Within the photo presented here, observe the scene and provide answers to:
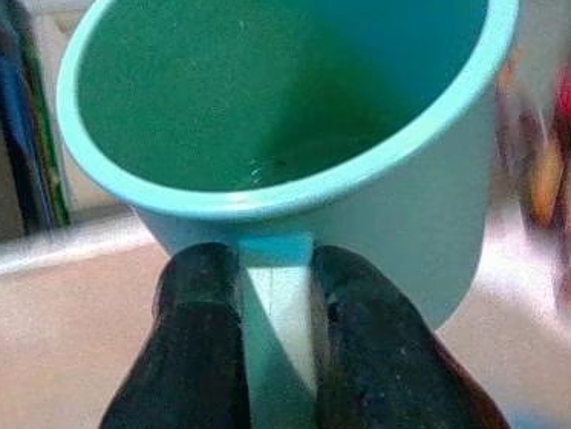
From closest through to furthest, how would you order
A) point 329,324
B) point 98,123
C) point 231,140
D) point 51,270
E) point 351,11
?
1. point 329,324
2. point 98,123
3. point 351,11
4. point 231,140
5. point 51,270

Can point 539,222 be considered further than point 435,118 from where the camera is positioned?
Yes

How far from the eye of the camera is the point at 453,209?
10.9cm

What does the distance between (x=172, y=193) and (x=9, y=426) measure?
238 mm

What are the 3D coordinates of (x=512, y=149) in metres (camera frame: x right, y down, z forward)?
(0.158, -0.045, 0.450)

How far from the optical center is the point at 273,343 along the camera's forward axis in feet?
0.285

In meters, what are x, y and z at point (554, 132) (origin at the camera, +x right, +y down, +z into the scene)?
(0.173, -0.053, 0.417)

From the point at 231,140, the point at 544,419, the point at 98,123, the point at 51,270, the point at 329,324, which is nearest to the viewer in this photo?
the point at 329,324

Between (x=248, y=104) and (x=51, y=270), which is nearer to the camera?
(x=248, y=104)

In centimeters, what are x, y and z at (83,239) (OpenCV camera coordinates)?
(-14.9, 1.9, 44.1)

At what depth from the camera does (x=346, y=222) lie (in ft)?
0.311

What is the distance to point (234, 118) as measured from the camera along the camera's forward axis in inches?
6.42

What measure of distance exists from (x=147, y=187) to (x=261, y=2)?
0.066m

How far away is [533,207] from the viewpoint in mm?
437

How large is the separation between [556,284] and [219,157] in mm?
317

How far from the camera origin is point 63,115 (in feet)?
0.353

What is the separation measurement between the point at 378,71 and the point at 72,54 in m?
0.074

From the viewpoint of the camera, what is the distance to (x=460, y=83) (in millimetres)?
91

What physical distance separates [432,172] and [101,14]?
0.071 m

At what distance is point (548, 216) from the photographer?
0.419 meters

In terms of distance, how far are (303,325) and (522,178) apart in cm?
40.9

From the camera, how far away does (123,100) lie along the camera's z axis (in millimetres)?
127

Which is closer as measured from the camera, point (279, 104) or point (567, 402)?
point (279, 104)
